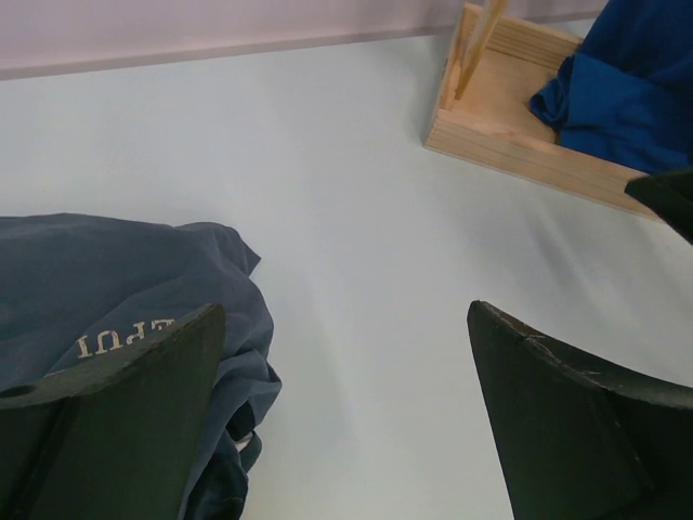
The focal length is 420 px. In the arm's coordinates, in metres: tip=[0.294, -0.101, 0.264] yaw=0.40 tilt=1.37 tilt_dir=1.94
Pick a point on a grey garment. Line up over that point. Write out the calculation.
Grey garment: pixel (90, 284)
Spot straight below the gripper: (311, 417)
Error right in the image ≈ -0.178 m
Error up in the image ≈ 0.085 m
Image right, in the arm's axes = (cos(yaw), sin(yaw)) = (cos(0.40), sin(0.40)) = (0.921, 0.389)
Image up, in the arm's axes = (-sin(yaw), cos(yaw)) = (-0.389, 0.921)
Move = error right × image right + error up × image up = -0.178 × (0.921, 0.389) + 0.085 × (-0.389, 0.921) = (-0.197, 0.009) m
Target = tip + move = (0.294, -0.101) + (-0.197, 0.009) = (0.097, -0.092) m
Distance to move = √((-0.197)² + 0.009²) = 0.197 m
Lined up to begin with (within 0.02 m)? 0.197 ≥ 0.02, so no
